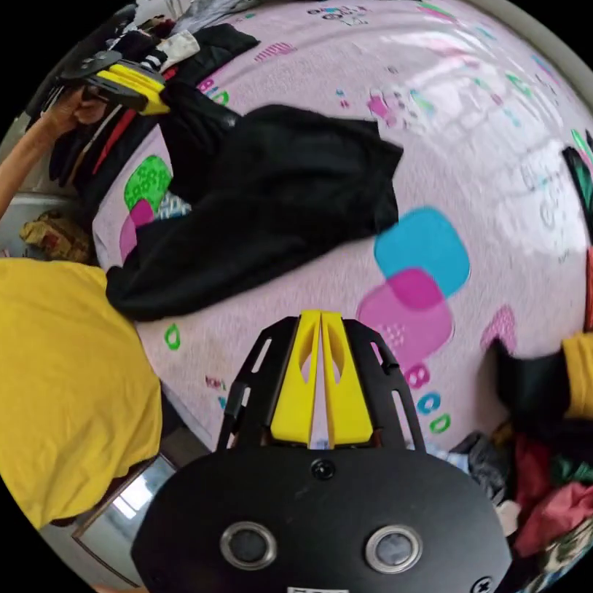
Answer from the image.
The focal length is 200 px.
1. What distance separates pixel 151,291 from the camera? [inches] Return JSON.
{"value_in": 10.7}
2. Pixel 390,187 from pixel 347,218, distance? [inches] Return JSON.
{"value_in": 2.8}
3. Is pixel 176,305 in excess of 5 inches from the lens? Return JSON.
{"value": true}
